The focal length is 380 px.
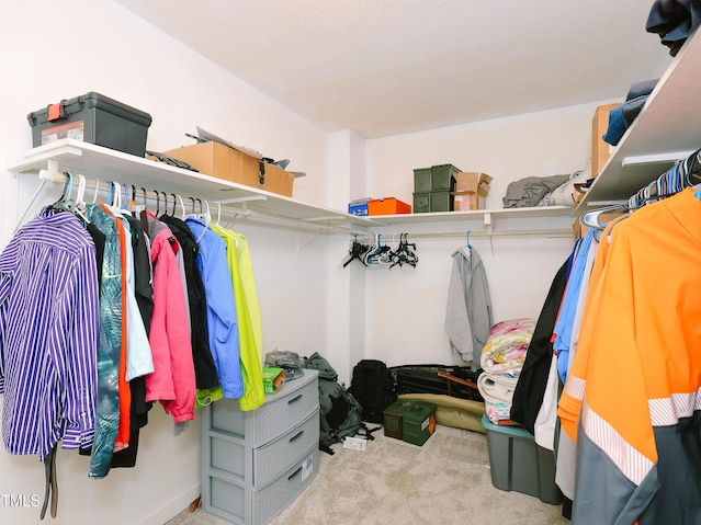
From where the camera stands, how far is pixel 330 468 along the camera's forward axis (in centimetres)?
250

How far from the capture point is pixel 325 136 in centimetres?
346

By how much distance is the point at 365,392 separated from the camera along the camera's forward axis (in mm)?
3215

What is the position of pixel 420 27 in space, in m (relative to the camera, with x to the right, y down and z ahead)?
(0.37, -1.22, 1.97)

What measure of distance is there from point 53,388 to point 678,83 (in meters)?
1.80

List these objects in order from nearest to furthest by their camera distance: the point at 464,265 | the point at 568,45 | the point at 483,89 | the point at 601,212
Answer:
the point at 601,212 < the point at 568,45 < the point at 483,89 < the point at 464,265

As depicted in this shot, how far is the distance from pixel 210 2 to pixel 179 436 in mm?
2241

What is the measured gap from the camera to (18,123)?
4.91 ft

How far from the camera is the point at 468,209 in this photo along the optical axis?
9.65 ft

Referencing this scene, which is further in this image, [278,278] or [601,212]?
[278,278]

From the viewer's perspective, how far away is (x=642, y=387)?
0.76m

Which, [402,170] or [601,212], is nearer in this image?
[601,212]

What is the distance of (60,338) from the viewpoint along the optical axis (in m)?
1.14

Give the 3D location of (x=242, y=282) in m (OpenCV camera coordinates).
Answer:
(-0.50, 0.09, 1.75)

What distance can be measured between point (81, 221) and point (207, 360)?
701 mm

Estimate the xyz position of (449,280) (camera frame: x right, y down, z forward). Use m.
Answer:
(0.87, 0.15, 3.33)

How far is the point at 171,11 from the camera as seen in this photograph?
6.07 ft

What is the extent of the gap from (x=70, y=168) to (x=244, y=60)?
1.23m

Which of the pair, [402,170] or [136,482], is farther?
[402,170]

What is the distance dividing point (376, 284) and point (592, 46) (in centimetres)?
236

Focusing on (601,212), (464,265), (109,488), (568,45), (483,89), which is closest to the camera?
(601,212)

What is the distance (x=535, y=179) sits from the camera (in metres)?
2.80

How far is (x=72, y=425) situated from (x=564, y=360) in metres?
1.60
